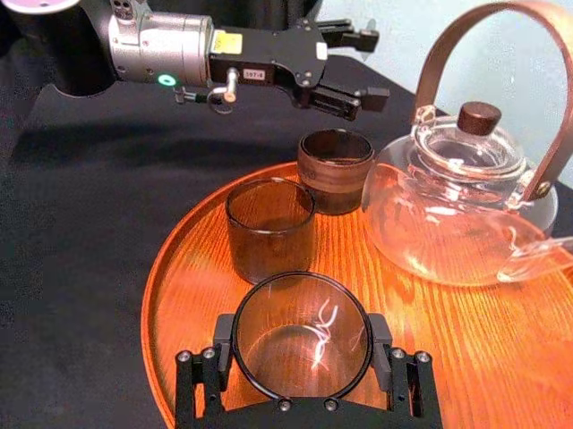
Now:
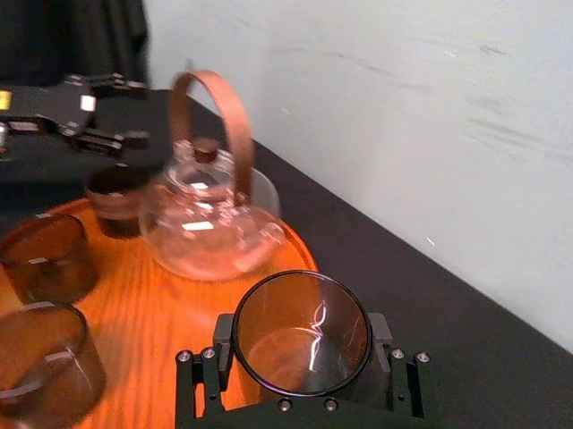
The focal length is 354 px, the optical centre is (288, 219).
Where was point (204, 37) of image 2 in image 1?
out of view
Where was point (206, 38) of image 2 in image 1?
out of view
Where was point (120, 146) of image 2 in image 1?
[358, 103]
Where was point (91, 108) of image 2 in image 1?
[325, 57]
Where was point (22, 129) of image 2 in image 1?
[250, 77]
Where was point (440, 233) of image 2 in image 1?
out of view
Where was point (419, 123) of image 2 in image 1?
out of view
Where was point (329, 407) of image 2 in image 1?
on the gripper
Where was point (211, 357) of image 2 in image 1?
on the gripper
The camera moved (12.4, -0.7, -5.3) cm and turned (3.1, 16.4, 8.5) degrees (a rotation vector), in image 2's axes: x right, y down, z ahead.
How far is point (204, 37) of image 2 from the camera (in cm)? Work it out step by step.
Match in image 1: out of view, so can't triangulate
Depth by eye ≈ 68.6 cm
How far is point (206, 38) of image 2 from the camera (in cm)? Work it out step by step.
Match in image 1: out of view, so can't triangulate
Depth by eye ≈ 68.1 cm
